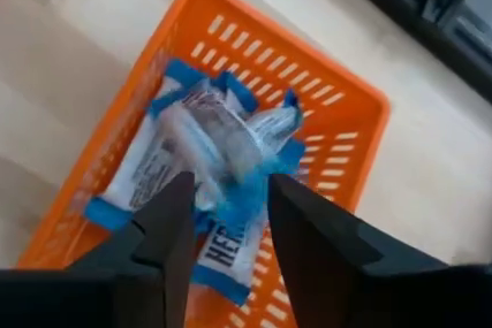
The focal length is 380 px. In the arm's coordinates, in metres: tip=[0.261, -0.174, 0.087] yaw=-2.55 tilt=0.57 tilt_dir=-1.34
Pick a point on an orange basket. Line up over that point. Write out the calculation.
Orange basket: at (213, 33)
Going straight down, the gripper lands at: (185, 193)
Gap right in the image ≈ 0.007 m
Gap up in the image ≈ 0.077 m
Image right, in the arm's axes = (cos(yaw), sin(yaw)) = (cos(-2.55), sin(-2.55)) = (-0.830, -0.558)
Image up, in the arm's axes = (-sin(yaw), cos(yaw)) = (0.558, -0.830)
Move = gap right × image right + gap up × image up = 0.007 × (-0.830, -0.558) + 0.077 × (0.558, -0.830) = (0.037, -0.068) m
New position = tip + move = (0.261, -0.174) + (0.037, -0.068) = (0.298, -0.242) m
Length of the move = √(0.037² + (-0.068)²) = 0.077 m
Lined up already (within 0.02 m)? 0.077 ≥ 0.02, so no
